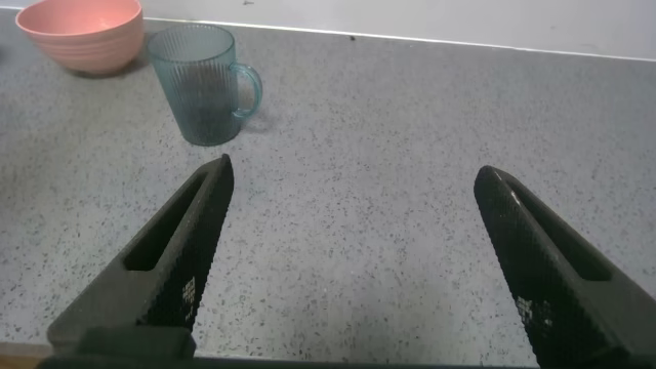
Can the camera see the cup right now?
yes
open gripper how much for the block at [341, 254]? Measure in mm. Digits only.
can't see any block
